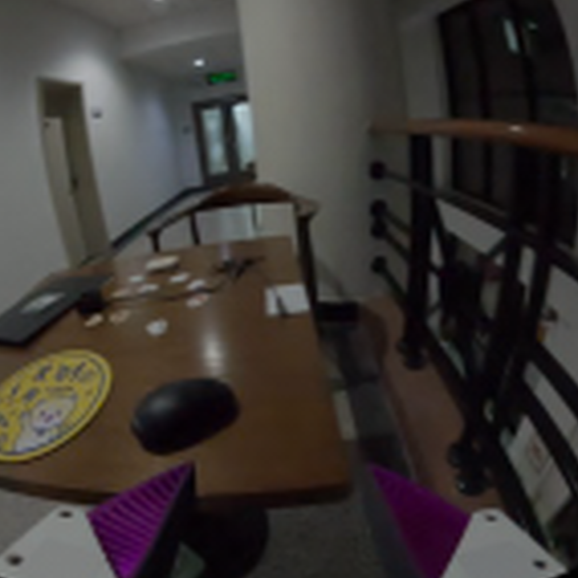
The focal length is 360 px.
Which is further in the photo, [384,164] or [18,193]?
[18,193]

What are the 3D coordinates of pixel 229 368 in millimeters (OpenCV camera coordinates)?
(-71, 95, 420)

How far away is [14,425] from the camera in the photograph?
325 mm

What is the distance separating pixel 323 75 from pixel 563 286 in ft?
4.52

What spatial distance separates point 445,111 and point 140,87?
16.459 feet

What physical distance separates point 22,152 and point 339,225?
251.0cm

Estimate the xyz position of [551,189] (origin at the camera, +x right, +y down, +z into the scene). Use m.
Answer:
(0.469, -0.201, 0.487)

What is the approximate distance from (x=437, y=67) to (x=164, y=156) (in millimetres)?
5143

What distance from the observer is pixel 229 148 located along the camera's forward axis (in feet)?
22.46

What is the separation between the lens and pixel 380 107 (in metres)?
1.55

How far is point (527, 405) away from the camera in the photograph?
23.42 inches

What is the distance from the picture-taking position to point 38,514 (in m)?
0.86

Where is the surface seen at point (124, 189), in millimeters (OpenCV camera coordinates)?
(-2156, -1398, 4269)

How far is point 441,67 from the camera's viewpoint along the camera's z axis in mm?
4886

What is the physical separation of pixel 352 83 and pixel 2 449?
69.70 inches

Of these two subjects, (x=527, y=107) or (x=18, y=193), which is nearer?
(x=18, y=193)

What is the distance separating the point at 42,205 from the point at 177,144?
4842 mm

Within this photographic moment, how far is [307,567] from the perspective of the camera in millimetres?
770

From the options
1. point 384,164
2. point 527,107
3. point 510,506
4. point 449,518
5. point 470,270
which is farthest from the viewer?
point 527,107

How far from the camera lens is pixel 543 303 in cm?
56.7

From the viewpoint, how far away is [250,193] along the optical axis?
155.4 cm

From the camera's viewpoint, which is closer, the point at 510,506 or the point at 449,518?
the point at 449,518

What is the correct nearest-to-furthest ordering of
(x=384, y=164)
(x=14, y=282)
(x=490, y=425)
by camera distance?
(x=490, y=425) < (x=384, y=164) < (x=14, y=282)
